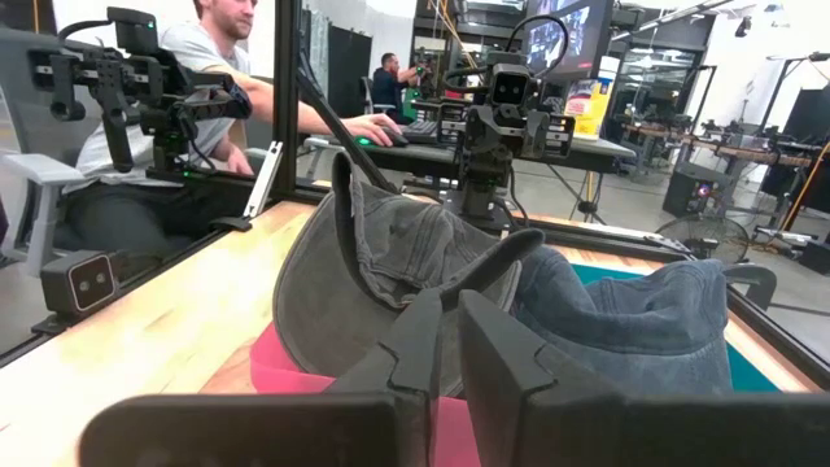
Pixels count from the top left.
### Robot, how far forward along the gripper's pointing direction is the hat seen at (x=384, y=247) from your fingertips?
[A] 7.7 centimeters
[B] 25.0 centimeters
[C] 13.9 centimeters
B

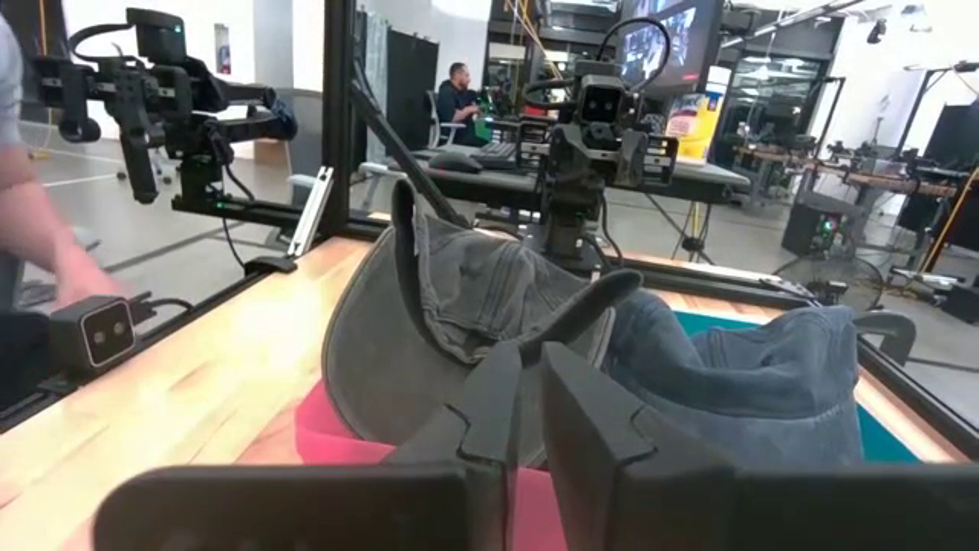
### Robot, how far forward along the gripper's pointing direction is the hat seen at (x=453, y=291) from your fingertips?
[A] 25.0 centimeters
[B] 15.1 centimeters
A

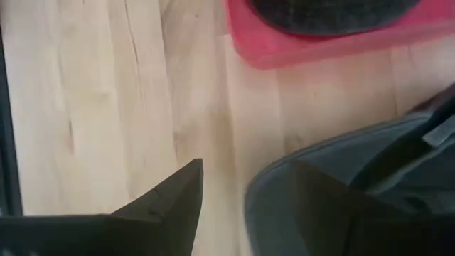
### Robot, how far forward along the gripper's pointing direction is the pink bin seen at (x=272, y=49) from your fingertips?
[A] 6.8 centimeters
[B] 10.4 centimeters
B

